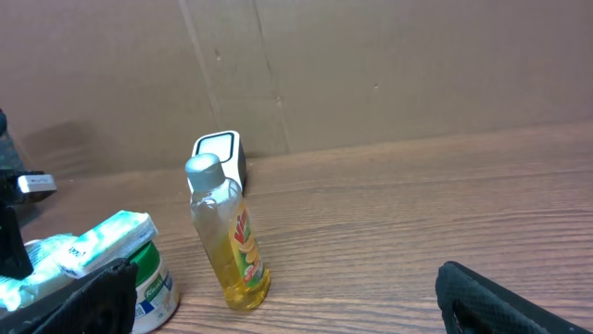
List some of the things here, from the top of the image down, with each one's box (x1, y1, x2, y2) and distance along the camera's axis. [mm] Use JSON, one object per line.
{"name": "clear plastic bottle", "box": [185, 154, 271, 310], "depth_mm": 263}
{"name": "white jar", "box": [130, 242, 180, 334], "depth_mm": 298}

